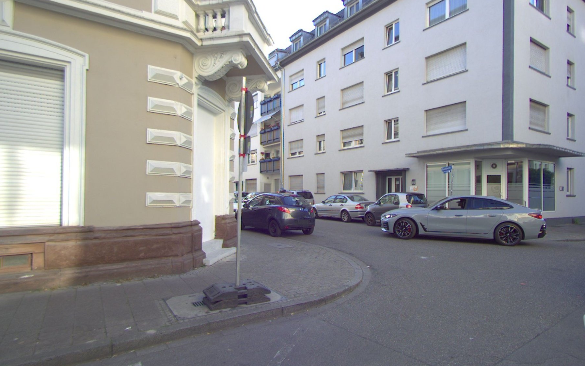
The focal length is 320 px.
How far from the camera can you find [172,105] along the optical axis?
5.80 metres

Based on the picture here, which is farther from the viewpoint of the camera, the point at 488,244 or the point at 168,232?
the point at 488,244

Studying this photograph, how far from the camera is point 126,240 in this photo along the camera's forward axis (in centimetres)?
529

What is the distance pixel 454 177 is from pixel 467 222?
6505mm

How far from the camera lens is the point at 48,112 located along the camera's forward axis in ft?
16.7

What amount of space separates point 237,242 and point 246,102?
5.18m

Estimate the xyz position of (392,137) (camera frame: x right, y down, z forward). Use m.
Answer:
(5.83, -2.55, 18.83)

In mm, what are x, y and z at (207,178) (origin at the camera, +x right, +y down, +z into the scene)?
(-2053, -91, 7715)

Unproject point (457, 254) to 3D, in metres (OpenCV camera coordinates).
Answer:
(4.02, 1.68, 7.87)

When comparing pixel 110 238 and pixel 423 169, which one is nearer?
pixel 110 238

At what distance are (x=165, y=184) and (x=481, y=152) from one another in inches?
554

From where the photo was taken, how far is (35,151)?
4.98 metres

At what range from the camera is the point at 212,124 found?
26.2ft

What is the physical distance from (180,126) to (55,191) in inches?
88.2

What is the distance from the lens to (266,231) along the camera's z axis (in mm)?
11900

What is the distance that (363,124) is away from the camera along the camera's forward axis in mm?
20562

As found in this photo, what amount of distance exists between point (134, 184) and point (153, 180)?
12.7 inches

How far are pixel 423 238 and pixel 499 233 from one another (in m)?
2.12

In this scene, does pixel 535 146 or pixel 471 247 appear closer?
pixel 471 247

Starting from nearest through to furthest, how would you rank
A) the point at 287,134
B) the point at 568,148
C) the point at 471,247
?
the point at 471,247 < the point at 568,148 < the point at 287,134

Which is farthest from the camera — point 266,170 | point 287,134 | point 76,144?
point 266,170

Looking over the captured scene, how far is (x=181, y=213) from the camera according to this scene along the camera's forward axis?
614 cm

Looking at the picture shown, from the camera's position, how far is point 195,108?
23.4 feet
